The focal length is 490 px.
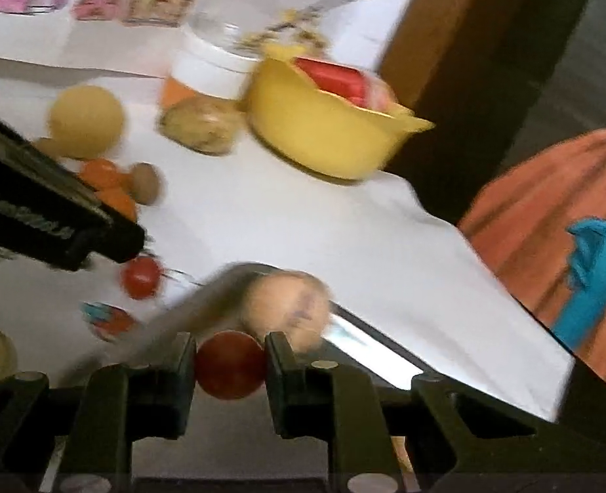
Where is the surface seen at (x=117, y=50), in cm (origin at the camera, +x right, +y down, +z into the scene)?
(-17.0, -18.4, 40.9)

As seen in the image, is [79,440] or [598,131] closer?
[79,440]

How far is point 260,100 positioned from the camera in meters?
0.501

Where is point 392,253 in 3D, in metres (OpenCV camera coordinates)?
(0.087, 0.007, 0.469)

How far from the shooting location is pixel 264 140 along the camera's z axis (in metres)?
0.547

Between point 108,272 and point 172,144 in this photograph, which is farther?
point 172,144

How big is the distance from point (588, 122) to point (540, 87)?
98 mm

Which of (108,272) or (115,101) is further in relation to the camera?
(115,101)

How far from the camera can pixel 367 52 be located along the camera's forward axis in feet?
2.114

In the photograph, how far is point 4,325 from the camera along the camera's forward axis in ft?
0.630

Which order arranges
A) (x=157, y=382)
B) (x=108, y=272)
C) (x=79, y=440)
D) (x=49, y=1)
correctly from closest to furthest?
1. (x=79, y=440)
2. (x=157, y=382)
3. (x=108, y=272)
4. (x=49, y=1)

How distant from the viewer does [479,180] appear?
0.800m

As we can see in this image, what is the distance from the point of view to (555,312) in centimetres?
75.8

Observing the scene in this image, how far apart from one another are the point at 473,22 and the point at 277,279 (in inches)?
20.59

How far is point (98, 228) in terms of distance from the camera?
0.122 m

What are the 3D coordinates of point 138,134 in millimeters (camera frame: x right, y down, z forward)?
(-147, -101, 415)

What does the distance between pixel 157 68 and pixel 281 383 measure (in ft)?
1.454

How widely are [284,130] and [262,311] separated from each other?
0.281m

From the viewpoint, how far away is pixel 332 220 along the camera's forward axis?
1.516ft

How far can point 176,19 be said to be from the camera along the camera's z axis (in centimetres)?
43.7

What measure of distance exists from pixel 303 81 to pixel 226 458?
0.354 metres

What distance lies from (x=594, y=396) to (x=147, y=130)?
824 mm

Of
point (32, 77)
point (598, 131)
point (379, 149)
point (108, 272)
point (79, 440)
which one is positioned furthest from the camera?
point (598, 131)
